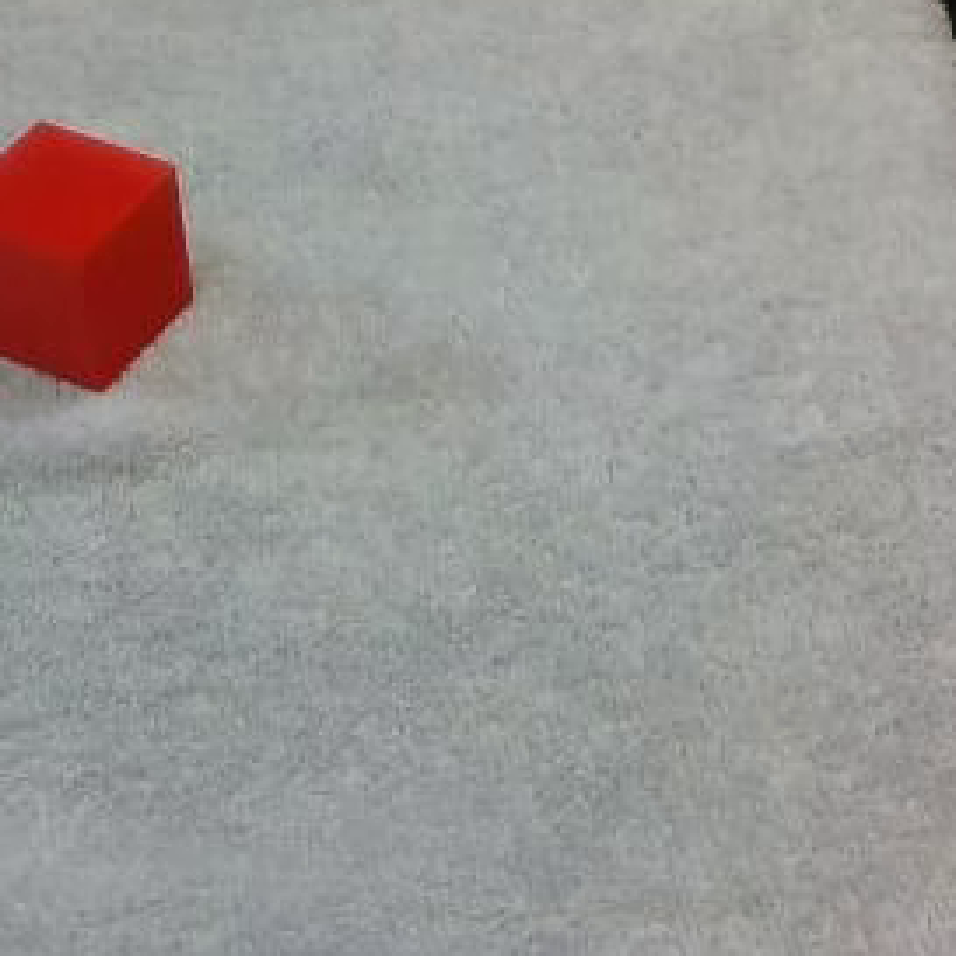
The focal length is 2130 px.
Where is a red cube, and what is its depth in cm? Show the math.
Pixel: (61, 250)
Endpoints: (26, 365), (106, 141)
Size in pixels = √((106 - 26)² + (365 - 141)²) = 238 px
Physical size ≈ 5.4 cm
Depth = focal length · physical size / size in pixels = 2130 · 5.4 / 238 = 48.3 cm
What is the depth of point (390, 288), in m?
0.507
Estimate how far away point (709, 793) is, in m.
0.399
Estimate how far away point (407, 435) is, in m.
0.472
